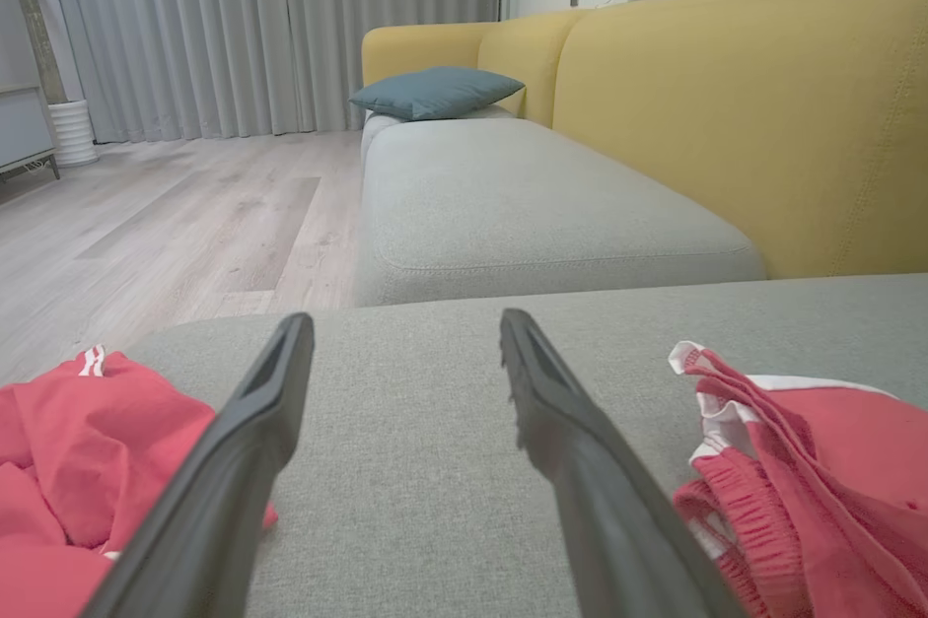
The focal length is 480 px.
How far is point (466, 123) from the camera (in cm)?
143.7
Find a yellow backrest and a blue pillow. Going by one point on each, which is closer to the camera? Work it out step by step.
Yellow backrest: pixel (819, 99), depth ~ 59.6 cm
Blue pillow: pixel (432, 94), depth ~ 162.8 cm
Depths: 59.6 < 162.8
Answer: yellow backrest
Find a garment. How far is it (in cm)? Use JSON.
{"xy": [858, 517], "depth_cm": 15.3}
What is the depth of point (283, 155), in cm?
292.8
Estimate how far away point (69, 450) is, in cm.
23.5
